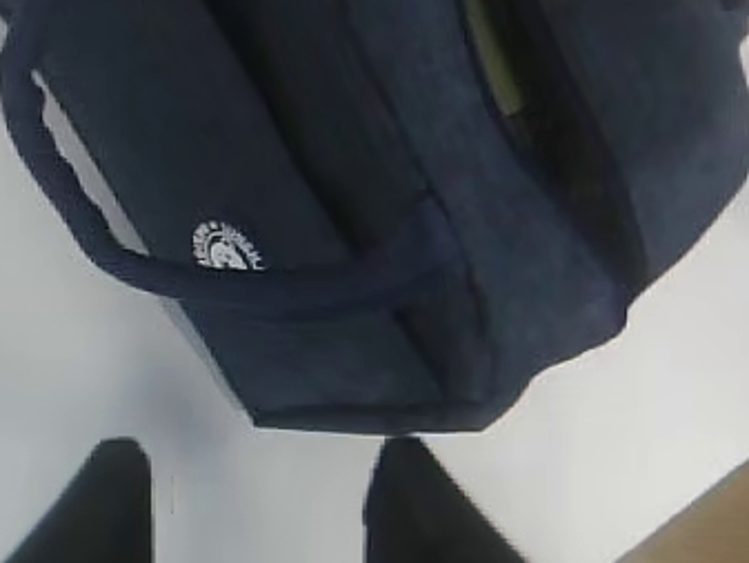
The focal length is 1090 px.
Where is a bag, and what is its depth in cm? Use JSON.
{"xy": [383, 18], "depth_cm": 26.5}
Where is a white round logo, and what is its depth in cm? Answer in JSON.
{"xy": [221, 248], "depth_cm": 35.7}
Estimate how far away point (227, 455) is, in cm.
43.6
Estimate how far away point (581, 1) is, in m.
0.310
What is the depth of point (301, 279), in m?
0.287
